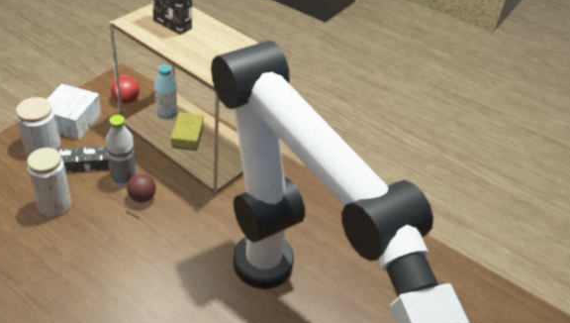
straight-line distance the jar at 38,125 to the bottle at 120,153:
0.23 metres.
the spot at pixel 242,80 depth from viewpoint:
1.01 metres.
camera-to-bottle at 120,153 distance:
1.36 metres.
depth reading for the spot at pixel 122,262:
1.28 metres.
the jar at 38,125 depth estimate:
1.41 metres.
